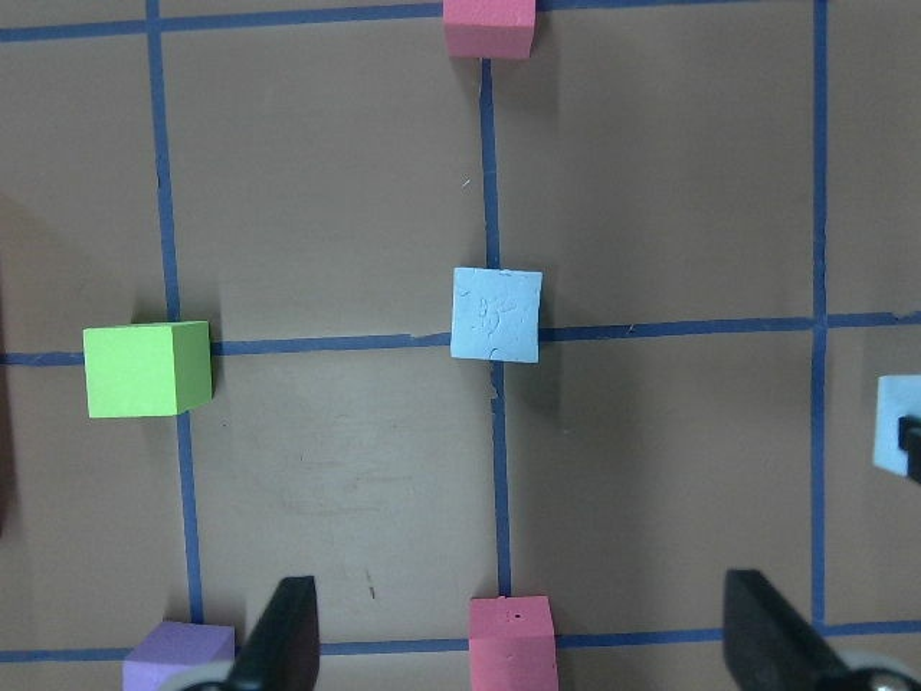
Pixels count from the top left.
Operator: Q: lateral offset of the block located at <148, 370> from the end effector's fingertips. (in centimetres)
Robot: 22.9 centimetres to the left.
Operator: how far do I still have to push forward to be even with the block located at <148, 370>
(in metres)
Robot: Looks like 0.294 metres.
